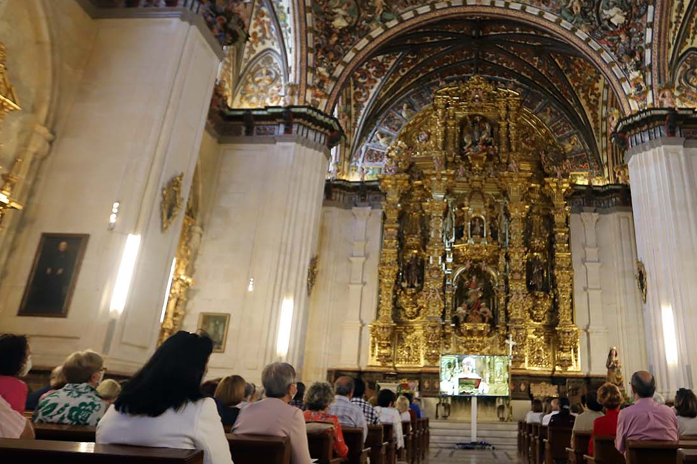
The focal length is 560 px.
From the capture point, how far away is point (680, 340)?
1059cm

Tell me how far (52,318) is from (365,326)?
11.2 meters

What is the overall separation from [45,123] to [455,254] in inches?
500

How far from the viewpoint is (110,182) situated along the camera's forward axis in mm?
8362

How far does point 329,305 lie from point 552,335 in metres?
7.12

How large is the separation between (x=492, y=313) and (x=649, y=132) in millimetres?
7947

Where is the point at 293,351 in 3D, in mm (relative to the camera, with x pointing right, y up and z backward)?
(-1113, -2589, -12872)

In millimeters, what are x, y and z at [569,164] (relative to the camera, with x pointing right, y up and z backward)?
(7741, 2345, -18644)

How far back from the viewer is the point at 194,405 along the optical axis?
2589 mm

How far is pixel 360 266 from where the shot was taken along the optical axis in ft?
61.4

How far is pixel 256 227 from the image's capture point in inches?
520

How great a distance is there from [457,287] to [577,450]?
1244 cm

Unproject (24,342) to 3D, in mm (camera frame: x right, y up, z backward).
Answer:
(-1812, -620, -3601)

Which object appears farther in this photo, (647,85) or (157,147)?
(647,85)

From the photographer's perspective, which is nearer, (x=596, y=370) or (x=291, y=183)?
(x=291, y=183)

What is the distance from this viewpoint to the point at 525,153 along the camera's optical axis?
1904 cm

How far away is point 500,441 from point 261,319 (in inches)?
288

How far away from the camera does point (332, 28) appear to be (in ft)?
48.1

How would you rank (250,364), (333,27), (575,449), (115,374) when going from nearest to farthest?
(575,449)
(115,374)
(250,364)
(333,27)

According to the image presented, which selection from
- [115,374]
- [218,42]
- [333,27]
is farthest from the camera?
[333,27]

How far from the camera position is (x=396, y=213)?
18845 millimetres

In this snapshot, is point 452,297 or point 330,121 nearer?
point 330,121

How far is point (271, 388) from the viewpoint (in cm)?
396
